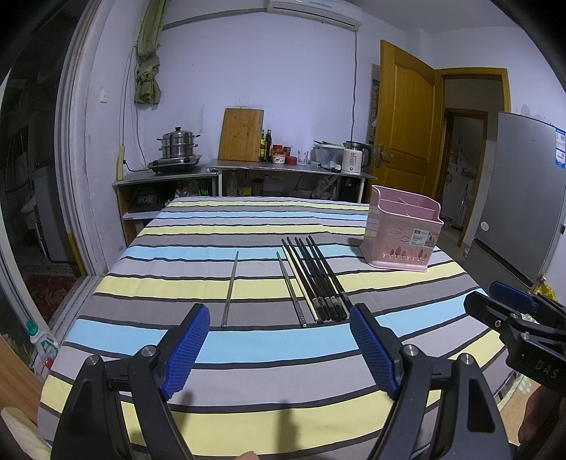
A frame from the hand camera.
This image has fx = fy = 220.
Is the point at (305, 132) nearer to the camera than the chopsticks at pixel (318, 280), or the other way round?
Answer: The chopsticks at pixel (318, 280).
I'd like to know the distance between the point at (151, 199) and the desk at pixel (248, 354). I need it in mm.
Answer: 1470 mm.
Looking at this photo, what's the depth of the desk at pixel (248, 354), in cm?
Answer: 21 cm.
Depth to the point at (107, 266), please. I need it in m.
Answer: 1.08 m.
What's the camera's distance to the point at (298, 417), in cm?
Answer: 15 cm.
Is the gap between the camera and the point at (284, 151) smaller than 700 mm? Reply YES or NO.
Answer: NO.
